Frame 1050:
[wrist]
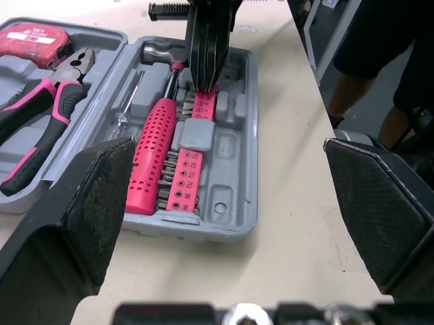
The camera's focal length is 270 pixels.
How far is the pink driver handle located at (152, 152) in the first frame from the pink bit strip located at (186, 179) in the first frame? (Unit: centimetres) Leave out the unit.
3.0
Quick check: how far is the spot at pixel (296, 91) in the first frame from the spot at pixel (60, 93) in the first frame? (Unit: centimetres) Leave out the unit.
22.1
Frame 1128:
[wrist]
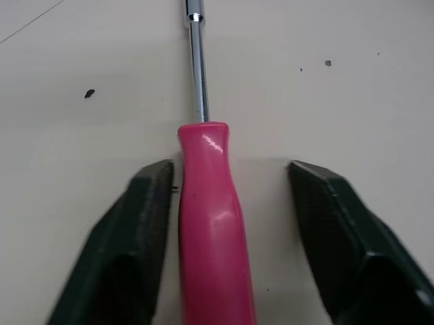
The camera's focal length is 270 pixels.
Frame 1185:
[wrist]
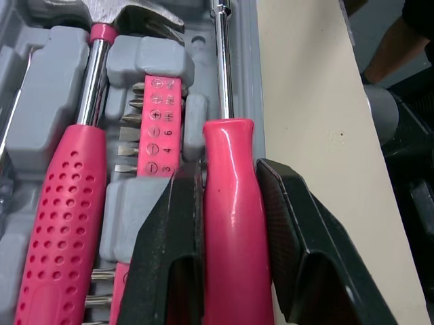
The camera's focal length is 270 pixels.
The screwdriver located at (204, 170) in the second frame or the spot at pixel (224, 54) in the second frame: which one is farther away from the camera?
spot at pixel (224, 54) in the second frame
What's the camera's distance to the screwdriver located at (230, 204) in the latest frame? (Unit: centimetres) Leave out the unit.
7.9
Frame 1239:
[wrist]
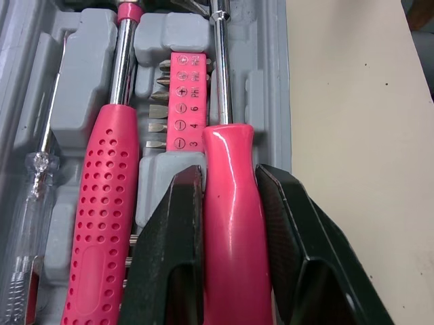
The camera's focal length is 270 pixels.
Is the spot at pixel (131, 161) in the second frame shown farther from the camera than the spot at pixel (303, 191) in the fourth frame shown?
Yes.
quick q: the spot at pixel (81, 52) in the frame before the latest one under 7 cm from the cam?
No.
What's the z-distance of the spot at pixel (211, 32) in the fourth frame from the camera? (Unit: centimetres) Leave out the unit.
11.3
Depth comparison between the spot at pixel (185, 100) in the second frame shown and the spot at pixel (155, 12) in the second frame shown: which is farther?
spot at pixel (155, 12) in the second frame shown
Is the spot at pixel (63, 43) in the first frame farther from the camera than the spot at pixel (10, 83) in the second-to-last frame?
Yes.
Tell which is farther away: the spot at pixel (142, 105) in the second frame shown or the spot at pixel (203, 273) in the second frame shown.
spot at pixel (142, 105) in the second frame shown
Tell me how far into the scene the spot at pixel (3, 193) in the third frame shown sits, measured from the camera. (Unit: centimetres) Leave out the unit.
9.4
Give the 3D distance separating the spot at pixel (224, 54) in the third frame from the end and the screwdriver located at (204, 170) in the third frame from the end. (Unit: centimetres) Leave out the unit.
6.0
